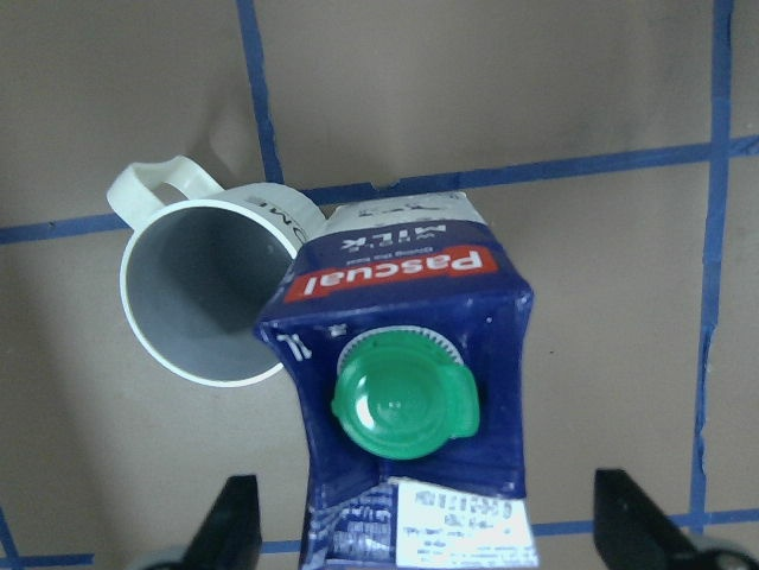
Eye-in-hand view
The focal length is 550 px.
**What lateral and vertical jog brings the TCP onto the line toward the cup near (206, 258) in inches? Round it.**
4 in left, 2 in up

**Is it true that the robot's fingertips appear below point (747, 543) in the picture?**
no

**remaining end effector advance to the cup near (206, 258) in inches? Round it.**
6 in

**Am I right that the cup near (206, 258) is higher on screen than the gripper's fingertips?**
yes

